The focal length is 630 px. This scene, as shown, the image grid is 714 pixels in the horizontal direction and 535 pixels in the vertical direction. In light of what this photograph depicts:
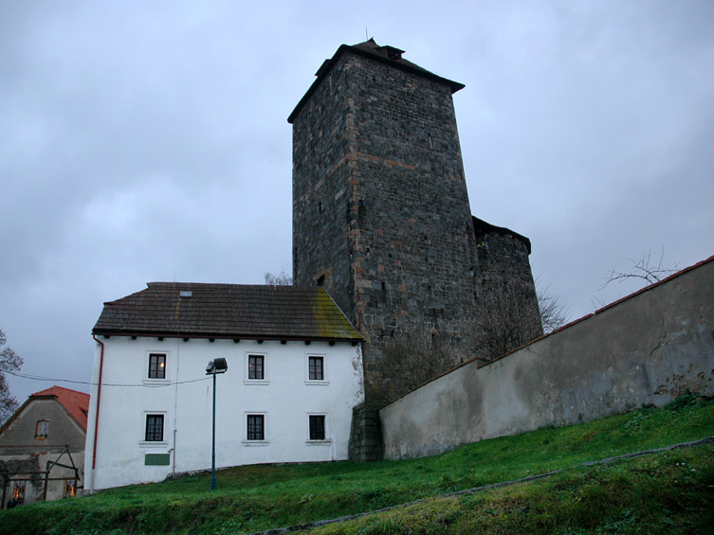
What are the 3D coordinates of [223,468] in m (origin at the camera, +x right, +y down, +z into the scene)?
(-4.38, 6.57, 20.57)

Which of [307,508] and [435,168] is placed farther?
[435,168]

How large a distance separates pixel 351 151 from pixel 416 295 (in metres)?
6.67

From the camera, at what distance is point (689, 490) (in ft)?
20.3

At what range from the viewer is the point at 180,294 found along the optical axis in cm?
2393

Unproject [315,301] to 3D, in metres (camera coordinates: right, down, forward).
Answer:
(-1.67, 1.36, 25.15)

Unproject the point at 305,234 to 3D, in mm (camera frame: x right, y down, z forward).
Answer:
(-2380, -1545, 29263)

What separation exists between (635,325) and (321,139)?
20.2 m

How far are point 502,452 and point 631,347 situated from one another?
3.40 m

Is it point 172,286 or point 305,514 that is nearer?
point 305,514

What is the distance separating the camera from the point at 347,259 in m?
25.2

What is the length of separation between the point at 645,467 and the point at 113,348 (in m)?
18.4

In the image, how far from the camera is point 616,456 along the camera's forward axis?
7998 mm

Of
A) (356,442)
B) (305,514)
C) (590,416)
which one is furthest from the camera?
(356,442)

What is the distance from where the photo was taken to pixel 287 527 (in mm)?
8690

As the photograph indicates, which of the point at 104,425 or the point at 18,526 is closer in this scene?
the point at 18,526

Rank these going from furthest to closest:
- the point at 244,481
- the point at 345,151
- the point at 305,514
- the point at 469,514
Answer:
the point at 345,151, the point at 244,481, the point at 305,514, the point at 469,514

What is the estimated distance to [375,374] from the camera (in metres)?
23.2

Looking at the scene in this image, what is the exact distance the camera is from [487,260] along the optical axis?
28848 millimetres

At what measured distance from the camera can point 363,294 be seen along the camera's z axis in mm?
24351

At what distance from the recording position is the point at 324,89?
2949 centimetres

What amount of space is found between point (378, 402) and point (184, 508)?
12.4m

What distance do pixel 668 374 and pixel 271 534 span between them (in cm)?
690
